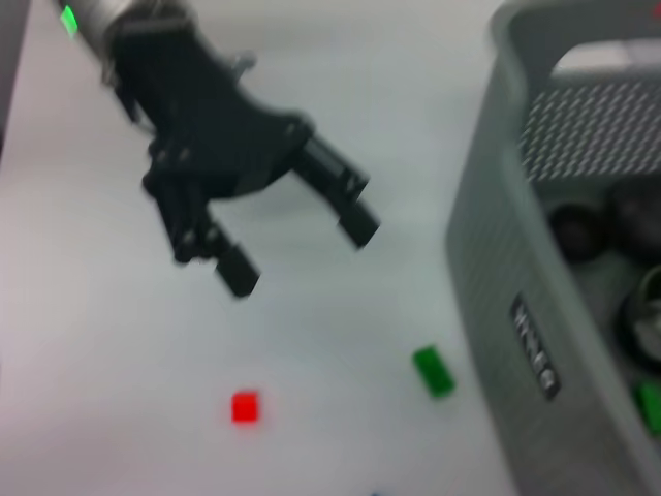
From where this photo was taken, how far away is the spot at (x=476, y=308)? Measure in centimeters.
40.1
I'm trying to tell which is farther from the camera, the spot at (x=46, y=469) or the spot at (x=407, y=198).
spot at (x=407, y=198)
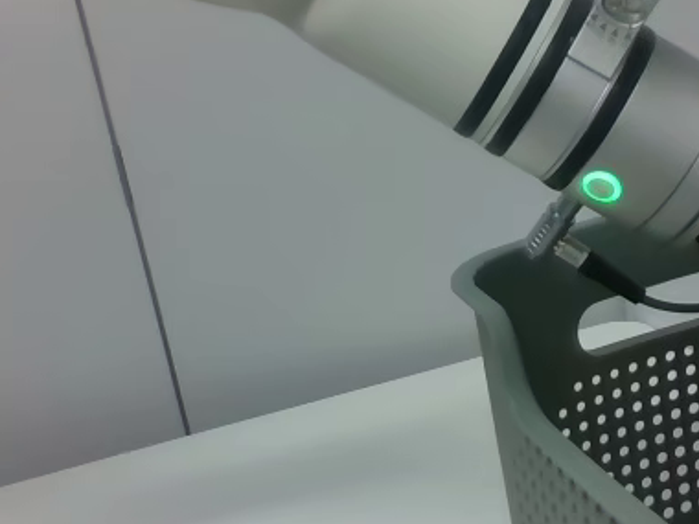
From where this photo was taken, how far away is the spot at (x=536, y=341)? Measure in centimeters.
49.4
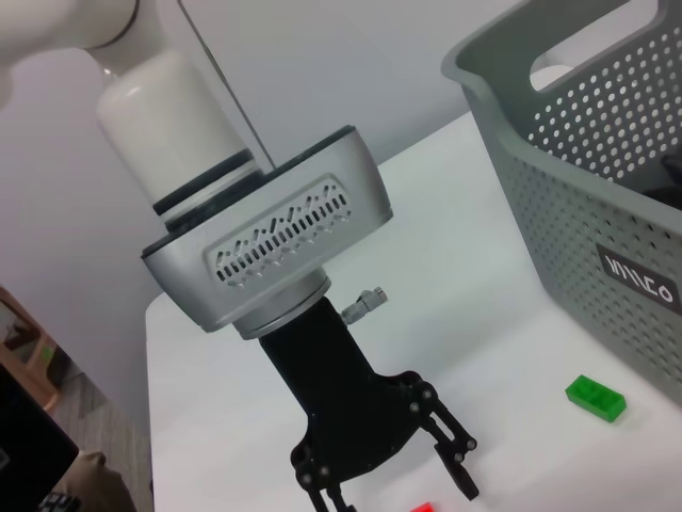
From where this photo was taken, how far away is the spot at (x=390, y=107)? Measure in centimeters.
80.5
